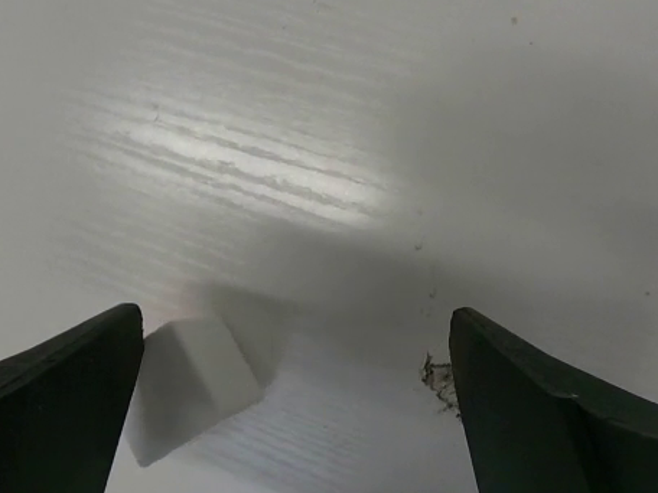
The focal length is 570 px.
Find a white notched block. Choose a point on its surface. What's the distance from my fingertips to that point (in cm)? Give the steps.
Where the fingertips would meet: pixel (293, 320), depth ≈ 14.9 cm
White notched block: pixel (195, 382), depth ≈ 15.1 cm
Forward = object depth - fingertip depth = 15.1 - 14.9 = 0.2 cm
Right of the fingertips ≈ -2.6 cm
Down from the fingertips ≈ 1.7 cm
Total distance = √(forward² + right² + down²) = √(0.2² + (-2.6)² + 1.7²) = 3.1 cm
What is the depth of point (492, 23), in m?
0.152
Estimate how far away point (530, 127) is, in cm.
15.4
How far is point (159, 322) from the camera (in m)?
0.179
